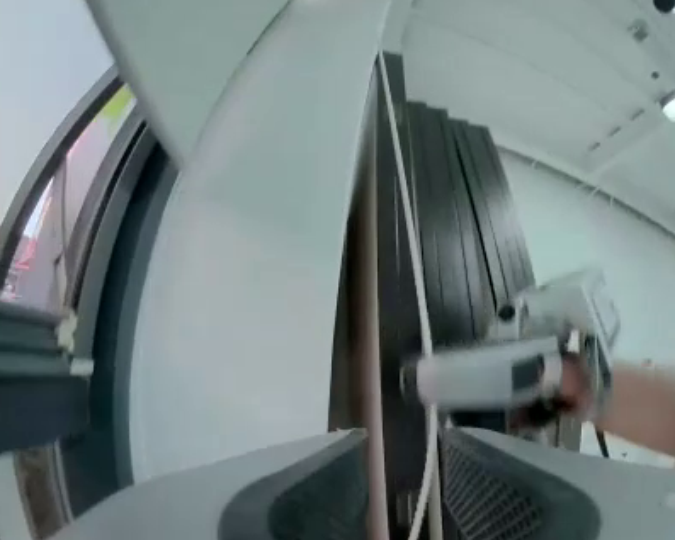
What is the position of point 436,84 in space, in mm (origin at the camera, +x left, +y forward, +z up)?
(-604, 1516, 1314)

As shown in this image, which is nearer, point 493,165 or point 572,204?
point 493,165

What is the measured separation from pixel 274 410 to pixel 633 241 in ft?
10.950

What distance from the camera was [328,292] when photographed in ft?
1.009

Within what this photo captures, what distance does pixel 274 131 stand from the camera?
382mm

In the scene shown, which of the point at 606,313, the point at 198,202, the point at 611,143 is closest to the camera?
the point at 606,313

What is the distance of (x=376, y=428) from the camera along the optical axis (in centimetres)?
30.2

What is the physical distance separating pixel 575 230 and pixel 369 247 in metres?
2.238

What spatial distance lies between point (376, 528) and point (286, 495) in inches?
14.59

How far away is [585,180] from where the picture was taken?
1.604m

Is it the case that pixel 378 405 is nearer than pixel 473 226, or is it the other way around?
pixel 378 405

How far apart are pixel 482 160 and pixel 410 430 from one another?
0.644 metres

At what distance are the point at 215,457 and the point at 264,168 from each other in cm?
37.4

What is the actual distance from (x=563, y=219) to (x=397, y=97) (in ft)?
6.619

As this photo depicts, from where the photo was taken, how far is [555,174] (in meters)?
1.721

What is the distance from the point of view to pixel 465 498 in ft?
0.213

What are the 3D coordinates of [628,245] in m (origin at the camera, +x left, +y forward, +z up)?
(-2.801, 1.546, 0.375)

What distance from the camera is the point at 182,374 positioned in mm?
281

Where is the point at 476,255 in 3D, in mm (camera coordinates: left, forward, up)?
(-292, 492, 37)

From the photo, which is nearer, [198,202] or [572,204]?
[198,202]

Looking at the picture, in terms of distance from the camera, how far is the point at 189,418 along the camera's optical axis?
0.267m

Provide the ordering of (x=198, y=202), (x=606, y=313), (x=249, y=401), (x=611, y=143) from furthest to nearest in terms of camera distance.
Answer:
1. (x=611, y=143)
2. (x=198, y=202)
3. (x=249, y=401)
4. (x=606, y=313)

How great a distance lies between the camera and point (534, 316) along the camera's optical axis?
0.498 ft
